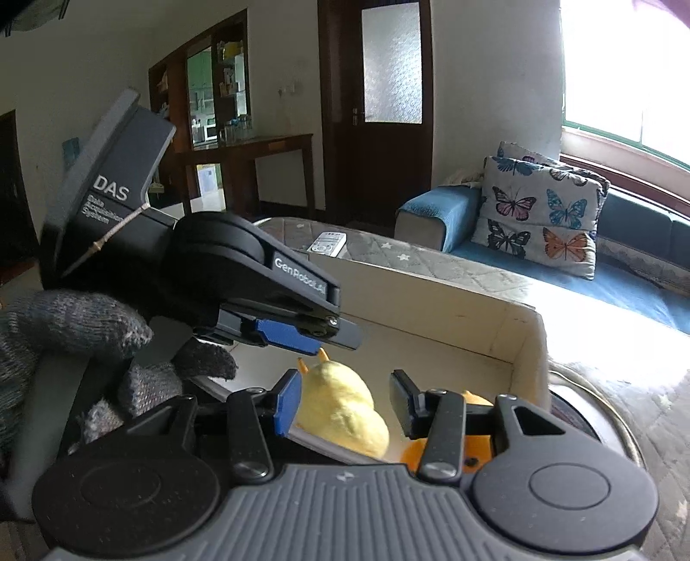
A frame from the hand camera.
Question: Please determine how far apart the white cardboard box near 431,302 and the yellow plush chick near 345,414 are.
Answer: 16.9 centimeters or so.

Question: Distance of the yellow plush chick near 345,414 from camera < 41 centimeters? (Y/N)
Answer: Y

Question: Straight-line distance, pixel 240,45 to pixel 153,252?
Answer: About 334.0 centimeters apart.

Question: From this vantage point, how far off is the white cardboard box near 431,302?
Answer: Close to 30.7 centimeters.

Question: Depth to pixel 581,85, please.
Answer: It's about 144.4 centimeters away.

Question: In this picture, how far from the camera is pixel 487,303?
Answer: It's 28.0 centimeters away.

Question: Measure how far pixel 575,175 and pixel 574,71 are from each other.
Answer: It's about 126.4 centimeters.

